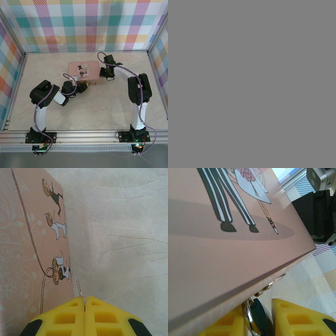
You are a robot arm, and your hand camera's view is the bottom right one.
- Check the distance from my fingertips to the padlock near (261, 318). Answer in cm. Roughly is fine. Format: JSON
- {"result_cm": 2}
